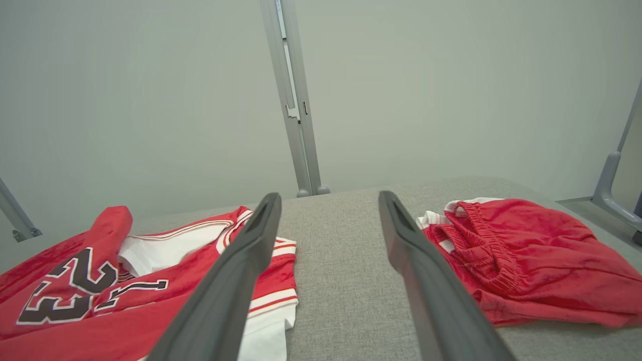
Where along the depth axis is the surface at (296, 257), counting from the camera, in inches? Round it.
The depth is 12 inches.
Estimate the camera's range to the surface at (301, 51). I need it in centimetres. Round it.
Estimated at 63 centimetres.
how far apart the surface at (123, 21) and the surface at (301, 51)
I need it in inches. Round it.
approx 18 inches
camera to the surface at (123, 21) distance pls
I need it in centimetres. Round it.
58 centimetres or so.
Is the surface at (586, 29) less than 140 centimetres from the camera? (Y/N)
Y.
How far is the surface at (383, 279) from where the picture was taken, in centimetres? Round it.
Roughly 26 centimetres.
